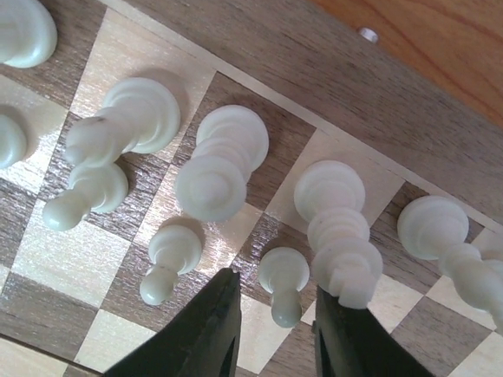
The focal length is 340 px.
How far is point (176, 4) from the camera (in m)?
0.083
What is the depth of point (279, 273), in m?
0.101
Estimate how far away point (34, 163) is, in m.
0.097
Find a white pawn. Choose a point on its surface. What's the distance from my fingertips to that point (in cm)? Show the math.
Where the fingertips would meet: pixel (281, 288), depth: about 9.5 cm
White pawn: pixel (174, 247), depth: about 9.7 cm
Forward = object depth - fingertip depth = 9.7 - 9.5 = 0.2 cm
Right of the fingertips: about -3.1 cm
Down from the fingertips: about -1.1 cm
Straight-line distance = sqrt(forward^2 + right^2 + down^2) = sqrt(0.2^2 + (-3.1)^2 + (-1.1)^2) = 3.3 cm
